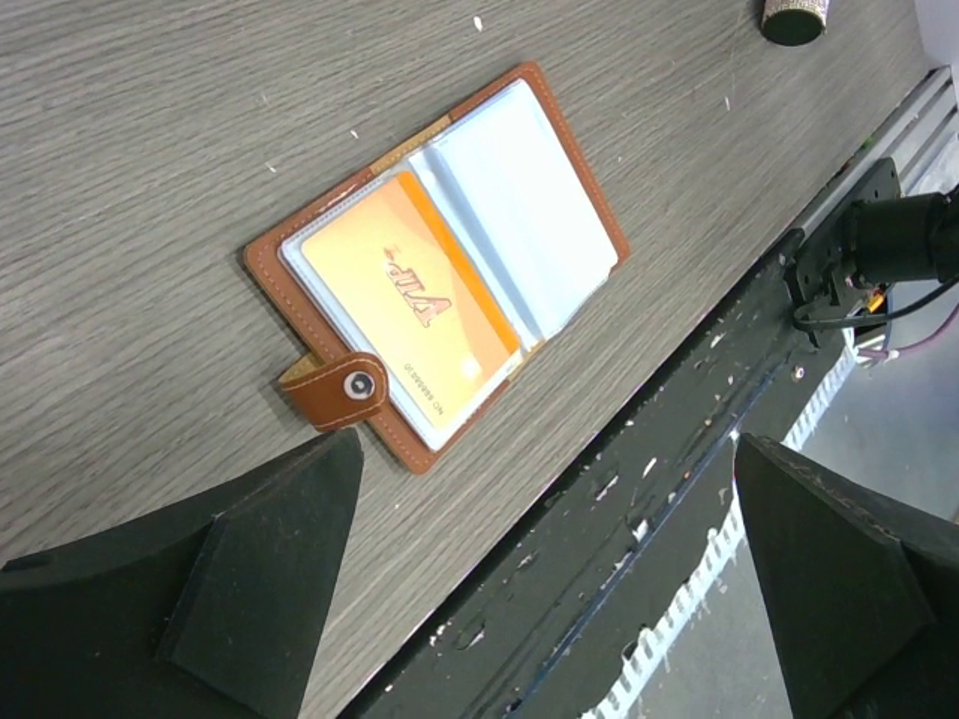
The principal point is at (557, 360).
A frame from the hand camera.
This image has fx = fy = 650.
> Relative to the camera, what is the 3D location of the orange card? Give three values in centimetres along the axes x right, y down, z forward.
(-6.2, -3.8, 23.6)
